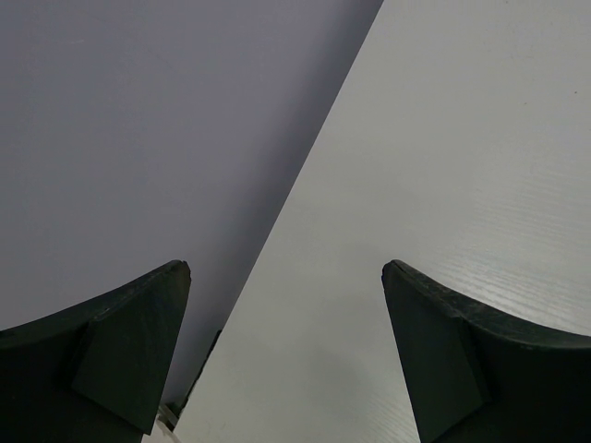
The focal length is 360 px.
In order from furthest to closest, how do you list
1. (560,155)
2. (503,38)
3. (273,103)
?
1. (273,103)
2. (503,38)
3. (560,155)

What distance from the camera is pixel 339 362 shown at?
0.256 m

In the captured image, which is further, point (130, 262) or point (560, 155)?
point (130, 262)

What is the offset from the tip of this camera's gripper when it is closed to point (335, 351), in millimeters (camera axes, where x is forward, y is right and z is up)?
(110, 33, -73)

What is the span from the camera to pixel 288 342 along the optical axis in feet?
0.922

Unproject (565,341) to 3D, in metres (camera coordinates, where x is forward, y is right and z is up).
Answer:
(0.064, 0.048, -0.021)

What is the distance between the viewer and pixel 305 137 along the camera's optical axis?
1.213 ft

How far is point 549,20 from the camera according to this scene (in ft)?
0.845

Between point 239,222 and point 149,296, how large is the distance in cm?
24.3

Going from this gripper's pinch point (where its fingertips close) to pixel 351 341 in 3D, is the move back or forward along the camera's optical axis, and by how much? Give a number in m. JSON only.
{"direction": "forward", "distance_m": 0.107}

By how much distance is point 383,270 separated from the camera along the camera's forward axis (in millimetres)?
244

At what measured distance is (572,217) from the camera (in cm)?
21.2

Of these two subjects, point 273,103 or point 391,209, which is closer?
point 391,209

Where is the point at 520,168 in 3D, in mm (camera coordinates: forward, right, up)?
(236, 146, 38)

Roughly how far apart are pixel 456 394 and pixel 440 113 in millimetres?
242

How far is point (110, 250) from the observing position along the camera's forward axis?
268 millimetres

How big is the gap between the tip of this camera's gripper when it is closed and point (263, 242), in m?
0.212

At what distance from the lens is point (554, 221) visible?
8.50 inches

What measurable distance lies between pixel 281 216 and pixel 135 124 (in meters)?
0.139

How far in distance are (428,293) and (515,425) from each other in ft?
0.136

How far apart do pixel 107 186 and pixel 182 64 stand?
104 mm

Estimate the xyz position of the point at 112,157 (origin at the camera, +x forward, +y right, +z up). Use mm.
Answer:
(248, -128, 48)

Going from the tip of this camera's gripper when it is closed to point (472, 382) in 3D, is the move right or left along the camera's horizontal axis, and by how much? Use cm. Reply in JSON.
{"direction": "right", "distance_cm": 4.4}

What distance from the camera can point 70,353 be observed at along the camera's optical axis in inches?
2.77

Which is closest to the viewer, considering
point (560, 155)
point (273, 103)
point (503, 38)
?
point (560, 155)

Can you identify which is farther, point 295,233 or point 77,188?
point 295,233
